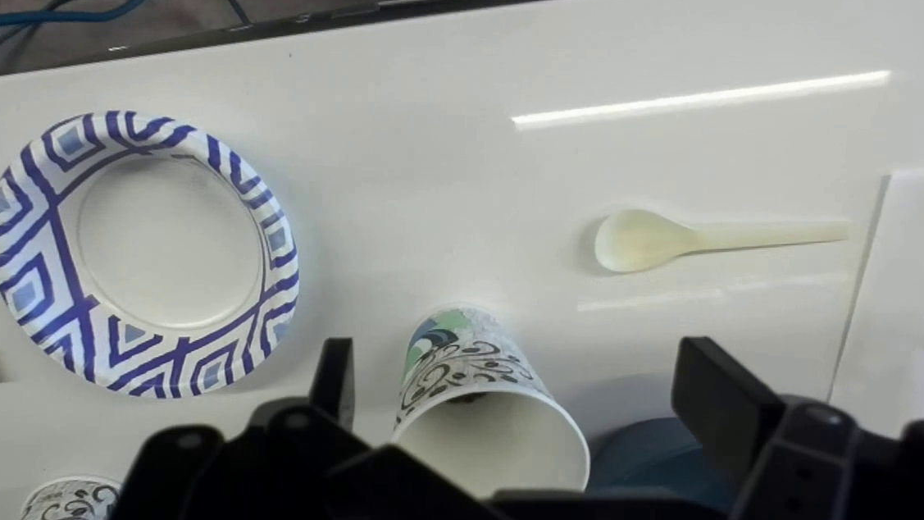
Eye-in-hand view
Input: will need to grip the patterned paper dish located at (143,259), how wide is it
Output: 14.9cm
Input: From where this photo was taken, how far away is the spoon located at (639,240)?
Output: 32.9cm
